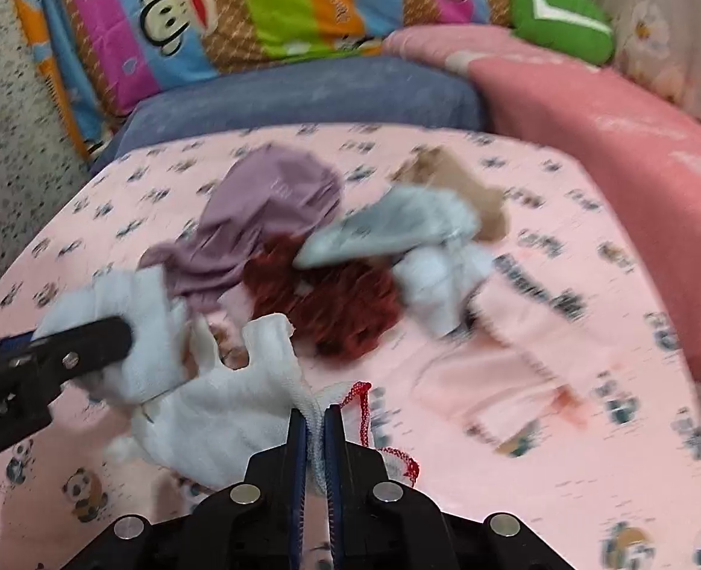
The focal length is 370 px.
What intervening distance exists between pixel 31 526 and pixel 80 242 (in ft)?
0.957

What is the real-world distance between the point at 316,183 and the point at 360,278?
0.093 m

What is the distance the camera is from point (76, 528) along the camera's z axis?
126 millimetres

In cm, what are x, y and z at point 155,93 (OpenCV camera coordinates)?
(-46.5, -49.5, 75.3)

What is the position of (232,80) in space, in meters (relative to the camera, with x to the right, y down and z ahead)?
(-0.264, -0.497, 0.766)

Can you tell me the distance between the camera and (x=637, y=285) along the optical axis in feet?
0.772

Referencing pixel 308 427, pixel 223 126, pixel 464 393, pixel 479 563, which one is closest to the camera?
pixel 479 563

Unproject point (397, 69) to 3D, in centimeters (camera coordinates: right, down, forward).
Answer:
(11.5, -49.2, 74.4)

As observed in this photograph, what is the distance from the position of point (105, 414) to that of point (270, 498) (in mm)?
171

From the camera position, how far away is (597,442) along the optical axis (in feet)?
0.506

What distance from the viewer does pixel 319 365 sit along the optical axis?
199mm

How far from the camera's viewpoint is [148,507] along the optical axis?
0.141 m

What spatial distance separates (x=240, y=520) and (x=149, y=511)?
0.411 feet

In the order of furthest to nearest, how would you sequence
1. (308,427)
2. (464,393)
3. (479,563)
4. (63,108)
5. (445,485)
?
(63,108)
(464,393)
(445,485)
(308,427)
(479,563)

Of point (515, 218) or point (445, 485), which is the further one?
point (515, 218)

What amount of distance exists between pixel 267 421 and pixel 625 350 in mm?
222

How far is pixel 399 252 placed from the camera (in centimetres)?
19.6

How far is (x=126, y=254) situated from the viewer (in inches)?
11.40

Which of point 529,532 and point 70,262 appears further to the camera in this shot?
point 70,262

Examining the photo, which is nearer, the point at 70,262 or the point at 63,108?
the point at 70,262

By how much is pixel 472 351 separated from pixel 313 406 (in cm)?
11.9

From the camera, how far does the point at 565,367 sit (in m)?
0.164

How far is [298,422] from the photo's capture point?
0.105 meters
